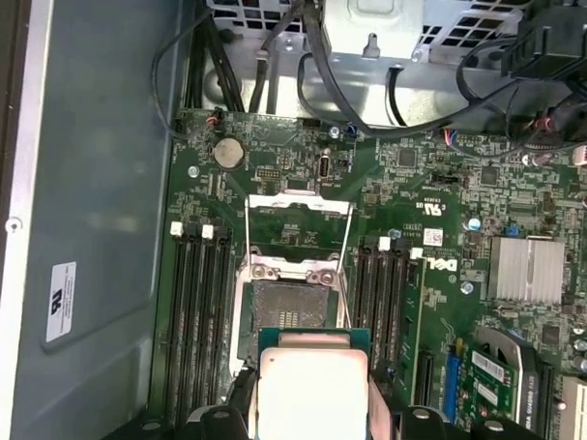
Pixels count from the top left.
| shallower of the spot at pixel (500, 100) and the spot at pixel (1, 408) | spot at pixel (1, 408) |
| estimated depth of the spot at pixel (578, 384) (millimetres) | 252 |
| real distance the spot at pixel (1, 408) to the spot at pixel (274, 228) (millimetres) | 178 |
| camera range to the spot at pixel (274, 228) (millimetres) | 266 |
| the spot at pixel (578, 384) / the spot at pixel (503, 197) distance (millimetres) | 133 |
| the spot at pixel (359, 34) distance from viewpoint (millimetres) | 187 |
